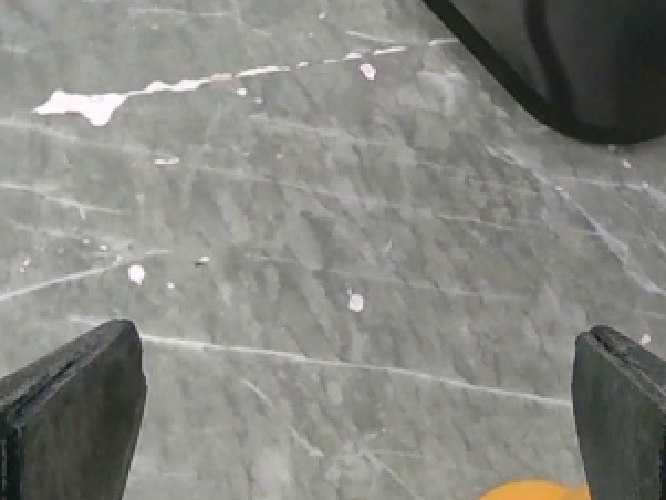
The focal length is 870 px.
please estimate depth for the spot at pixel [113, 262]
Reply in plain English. The distance from the camera to the spot at pixel [113, 262] is 37.9 cm.
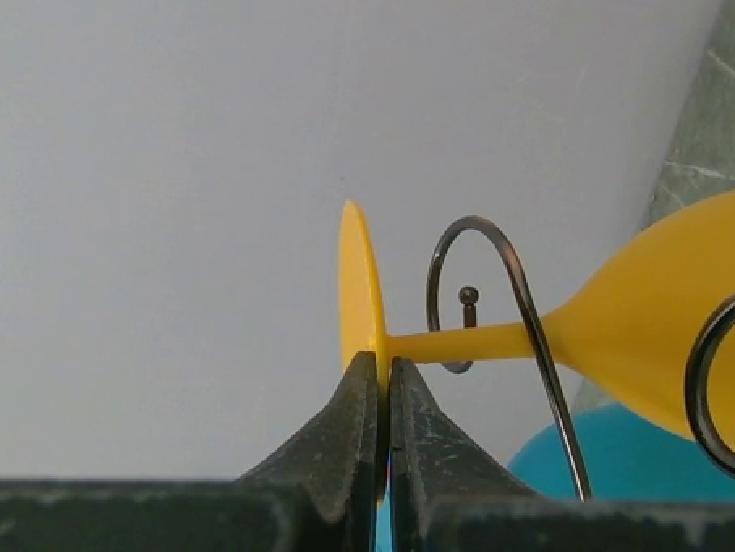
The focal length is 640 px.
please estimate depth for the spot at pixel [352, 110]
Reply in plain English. The distance from the camera to the spot at pixel [352, 110] is 43.2 cm.
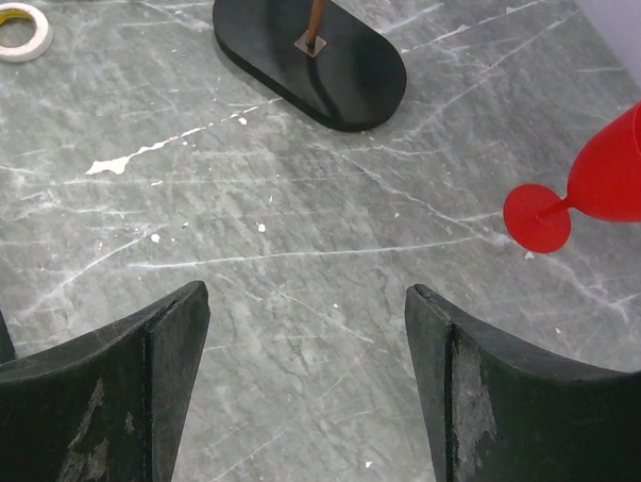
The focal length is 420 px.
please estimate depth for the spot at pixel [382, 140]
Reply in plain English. The distance from the camera to the spot at pixel [382, 140] is 42.9 cm.
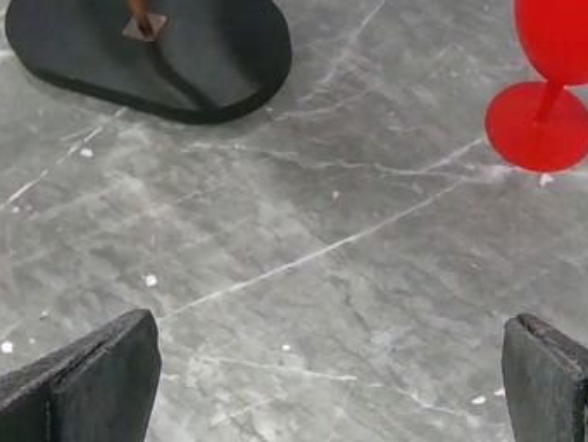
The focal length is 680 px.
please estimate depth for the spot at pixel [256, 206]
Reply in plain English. The distance from the camera to the spot at pixel [256, 206] is 45.6 cm.
